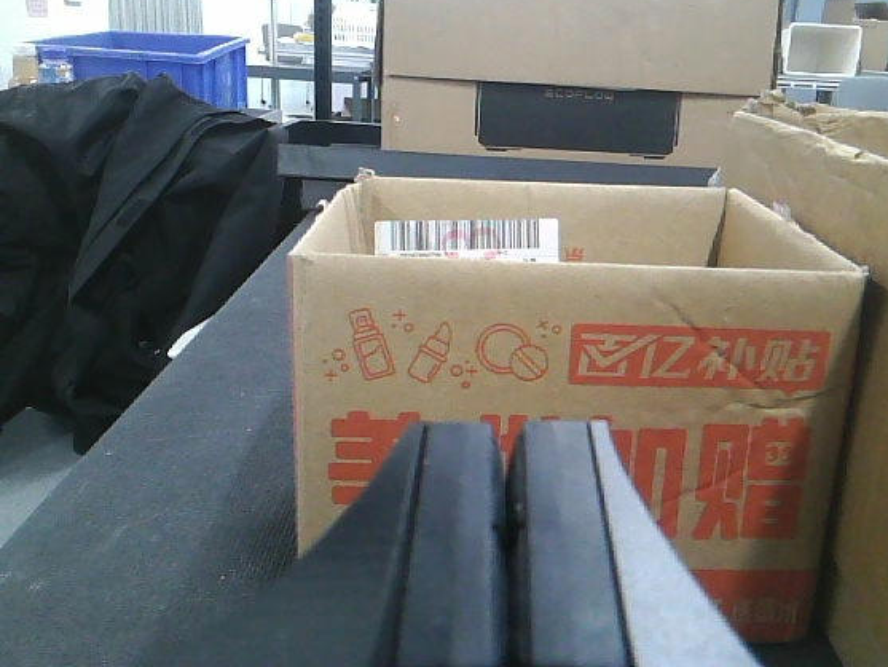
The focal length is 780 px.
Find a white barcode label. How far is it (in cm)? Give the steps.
Location: (466, 235)
Edge pixels: (375, 240), (558, 240)
Size in the image = 558 - 375 = 183 px
Physical size ≈ 9.5 cm
Distance from the camera = focal length · physical size / size in the image = 780 · 9.5 / 183 = 40.5 cm
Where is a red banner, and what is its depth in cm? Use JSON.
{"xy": [699, 361], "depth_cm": 27.2}
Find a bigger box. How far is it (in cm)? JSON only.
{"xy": [573, 21], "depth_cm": 91.0}
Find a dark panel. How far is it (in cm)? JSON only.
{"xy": [573, 115], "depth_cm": 93.5}
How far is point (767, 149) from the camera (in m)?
0.391
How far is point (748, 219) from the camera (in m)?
0.381
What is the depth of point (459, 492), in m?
0.086
